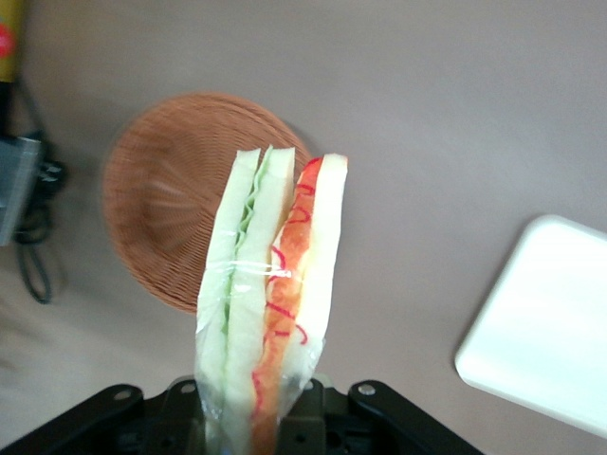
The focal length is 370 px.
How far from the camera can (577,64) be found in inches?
17.24

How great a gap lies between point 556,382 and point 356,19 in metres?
0.58

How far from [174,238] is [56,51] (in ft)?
0.96

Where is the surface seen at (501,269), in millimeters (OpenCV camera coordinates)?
(269, 51, 505)

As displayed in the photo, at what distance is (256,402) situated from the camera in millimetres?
98

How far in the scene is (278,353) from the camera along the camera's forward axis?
0.342 feet

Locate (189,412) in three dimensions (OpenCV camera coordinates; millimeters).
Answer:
(-32, 49, 100)

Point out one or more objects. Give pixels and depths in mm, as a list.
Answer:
- sandwich [269, 295]: 112 mm
- cream tray [544, 322]: 514 mm
- empty basket [172, 212]: 522 mm

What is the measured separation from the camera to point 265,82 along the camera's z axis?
47.6cm

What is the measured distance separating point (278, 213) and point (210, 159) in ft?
1.31

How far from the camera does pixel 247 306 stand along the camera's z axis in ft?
0.37

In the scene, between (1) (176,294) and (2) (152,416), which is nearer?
(2) (152,416)

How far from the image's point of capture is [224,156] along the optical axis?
0.49m

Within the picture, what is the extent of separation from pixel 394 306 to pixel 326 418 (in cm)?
45.2

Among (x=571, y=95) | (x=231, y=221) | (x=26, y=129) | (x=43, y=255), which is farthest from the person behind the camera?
(x=43, y=255)

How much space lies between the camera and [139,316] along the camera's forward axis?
1.891 ft

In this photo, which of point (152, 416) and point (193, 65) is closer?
point (152, 416)

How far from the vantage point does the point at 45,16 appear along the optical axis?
1.579ft
